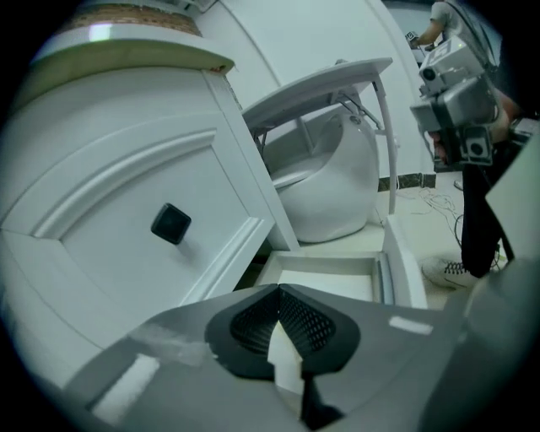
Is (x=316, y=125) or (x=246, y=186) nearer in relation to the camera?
(x=246, y=186)

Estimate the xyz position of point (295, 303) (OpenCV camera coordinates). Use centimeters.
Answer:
(1.7, 6.1, 7.9)

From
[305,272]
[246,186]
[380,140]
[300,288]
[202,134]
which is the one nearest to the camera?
[300,288]

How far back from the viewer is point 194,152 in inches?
4.59

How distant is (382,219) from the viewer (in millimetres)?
579

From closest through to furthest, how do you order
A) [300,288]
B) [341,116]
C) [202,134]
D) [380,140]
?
[300,288], [202,134], [341,116], [380,140]

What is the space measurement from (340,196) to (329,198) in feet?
0.16

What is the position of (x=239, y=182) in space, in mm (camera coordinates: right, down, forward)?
(-46, -49, 172)

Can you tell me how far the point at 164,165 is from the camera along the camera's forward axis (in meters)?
0.09

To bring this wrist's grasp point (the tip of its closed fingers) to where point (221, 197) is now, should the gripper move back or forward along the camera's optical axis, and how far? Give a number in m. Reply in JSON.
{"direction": "forward", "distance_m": 0.037}

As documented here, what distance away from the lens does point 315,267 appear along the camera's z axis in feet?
0.80

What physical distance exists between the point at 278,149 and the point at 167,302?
40.55 inches

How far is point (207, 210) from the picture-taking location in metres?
0.13

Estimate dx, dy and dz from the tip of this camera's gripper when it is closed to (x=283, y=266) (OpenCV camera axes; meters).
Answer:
(0.019, 0.059, 0.171)

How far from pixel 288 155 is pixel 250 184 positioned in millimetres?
854

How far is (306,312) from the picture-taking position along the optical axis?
0.07m

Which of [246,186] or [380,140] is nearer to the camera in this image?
[246,186]

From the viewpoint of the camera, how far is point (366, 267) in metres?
0.20

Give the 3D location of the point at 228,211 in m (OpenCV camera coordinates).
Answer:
(-0.055, -0.007, 0.154)

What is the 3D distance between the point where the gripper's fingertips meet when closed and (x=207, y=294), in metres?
0.08

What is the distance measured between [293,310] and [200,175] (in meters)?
0.15

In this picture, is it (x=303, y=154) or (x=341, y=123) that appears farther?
(x=303, y=154)

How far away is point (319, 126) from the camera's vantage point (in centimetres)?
74.1

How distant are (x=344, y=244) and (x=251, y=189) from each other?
583 millimetres

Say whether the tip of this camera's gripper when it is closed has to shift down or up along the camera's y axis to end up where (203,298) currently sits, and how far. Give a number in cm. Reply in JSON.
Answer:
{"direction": "down", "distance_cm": 3.2}

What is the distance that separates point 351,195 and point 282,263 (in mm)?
433

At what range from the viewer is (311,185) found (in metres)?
0.51
